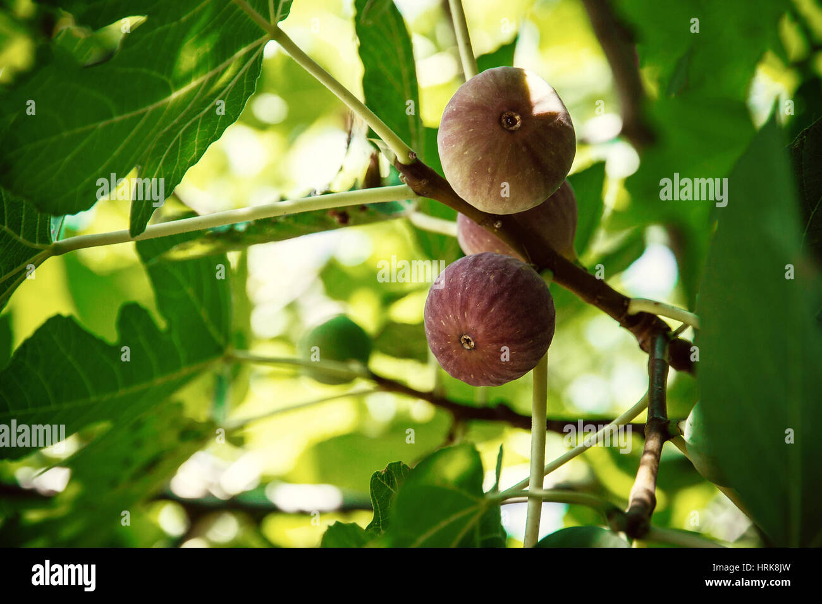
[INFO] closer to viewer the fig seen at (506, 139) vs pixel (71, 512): the fig seen at (506, 139)
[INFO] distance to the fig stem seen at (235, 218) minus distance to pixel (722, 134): -0.112 m
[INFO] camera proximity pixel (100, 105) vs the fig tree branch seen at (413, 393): pixel (100, 105)
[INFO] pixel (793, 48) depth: 0.511 m
